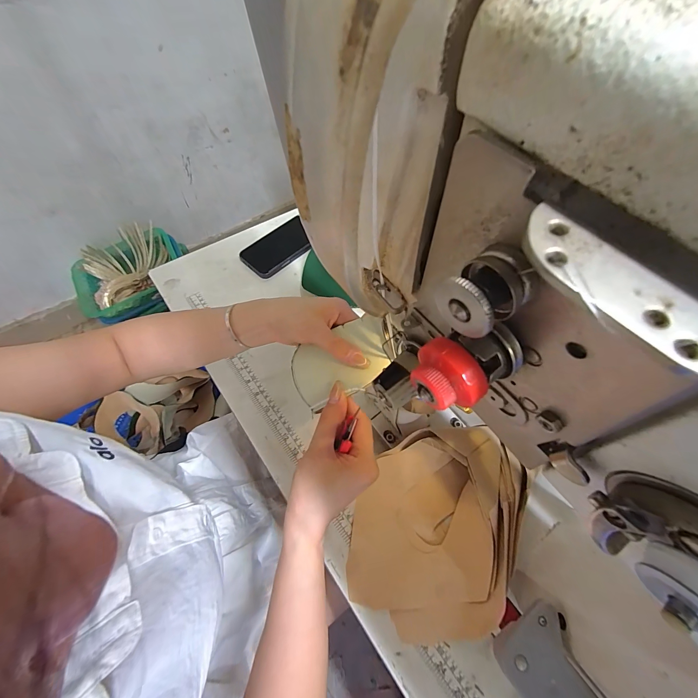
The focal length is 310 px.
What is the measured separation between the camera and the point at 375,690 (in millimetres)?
866

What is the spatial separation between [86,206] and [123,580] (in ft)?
4.657

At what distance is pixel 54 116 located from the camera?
930 mm

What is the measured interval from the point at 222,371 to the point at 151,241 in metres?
1.058

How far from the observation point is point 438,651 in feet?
1.098

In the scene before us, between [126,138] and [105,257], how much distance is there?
433mm

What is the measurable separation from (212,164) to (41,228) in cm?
65.3

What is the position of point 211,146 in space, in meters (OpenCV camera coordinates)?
(-0.554, -0.812, 1.245)

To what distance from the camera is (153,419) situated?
0.899m

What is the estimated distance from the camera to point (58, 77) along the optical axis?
2.872ft

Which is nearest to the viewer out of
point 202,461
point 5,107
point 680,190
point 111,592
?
point 680,190

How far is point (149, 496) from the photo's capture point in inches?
10.97

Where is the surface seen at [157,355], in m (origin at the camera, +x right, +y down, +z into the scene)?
(-0.225, 0.007, 0.363)

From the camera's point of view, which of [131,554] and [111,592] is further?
[131,554]

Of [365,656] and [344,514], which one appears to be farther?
[365,656]

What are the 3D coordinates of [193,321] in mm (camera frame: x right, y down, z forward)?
(-186, -33, 370)

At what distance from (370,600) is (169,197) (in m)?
1.502

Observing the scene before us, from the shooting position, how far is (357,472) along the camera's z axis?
0.261 meters

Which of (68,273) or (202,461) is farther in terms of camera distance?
(68,273)

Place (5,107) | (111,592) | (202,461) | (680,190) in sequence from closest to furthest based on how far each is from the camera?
(680,190), (111,592), (202,461), (5,107)

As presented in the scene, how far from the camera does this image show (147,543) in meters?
0.253

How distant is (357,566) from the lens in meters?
0.366

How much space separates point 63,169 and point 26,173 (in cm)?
9.9
